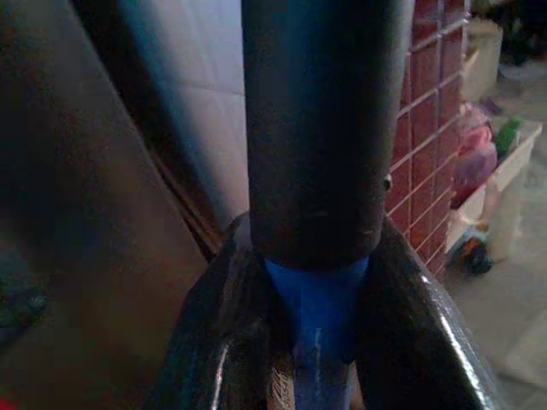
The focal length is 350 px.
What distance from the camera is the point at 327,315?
6.5cm

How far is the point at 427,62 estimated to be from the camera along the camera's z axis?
11.32 inches

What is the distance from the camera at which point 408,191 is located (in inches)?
13.58

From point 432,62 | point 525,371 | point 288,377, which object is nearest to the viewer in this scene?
point 288,377

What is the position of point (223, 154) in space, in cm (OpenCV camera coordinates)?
(-7.3, -6.9, 51.0)

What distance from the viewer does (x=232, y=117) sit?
425mm

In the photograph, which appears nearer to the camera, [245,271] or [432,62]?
[245,271]

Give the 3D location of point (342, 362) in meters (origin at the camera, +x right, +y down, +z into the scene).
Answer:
(0.014, 0.034, 0.073)

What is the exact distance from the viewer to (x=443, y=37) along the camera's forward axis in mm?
292

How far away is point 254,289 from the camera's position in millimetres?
61

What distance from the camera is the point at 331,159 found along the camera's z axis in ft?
0.176

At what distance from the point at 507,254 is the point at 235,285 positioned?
1.141 m

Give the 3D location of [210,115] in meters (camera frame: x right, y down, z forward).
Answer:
(-0.085, -0.115, 0.467)

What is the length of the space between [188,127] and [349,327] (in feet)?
1.707

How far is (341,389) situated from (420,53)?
272 mm

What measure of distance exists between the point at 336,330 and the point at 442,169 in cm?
37.1

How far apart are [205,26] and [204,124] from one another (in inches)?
6.31

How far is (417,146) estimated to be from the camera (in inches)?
12.86

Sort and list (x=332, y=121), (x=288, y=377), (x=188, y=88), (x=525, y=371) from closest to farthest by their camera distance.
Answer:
(x=332, y=121)
(x=288, y=377)
(x=188, y=88)
(x=525, y=371)

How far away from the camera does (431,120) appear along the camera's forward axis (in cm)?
33.0

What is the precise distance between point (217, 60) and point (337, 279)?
0.361m

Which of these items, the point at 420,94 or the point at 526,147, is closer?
the point at 420,94

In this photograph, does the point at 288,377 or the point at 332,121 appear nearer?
the point at 332,121
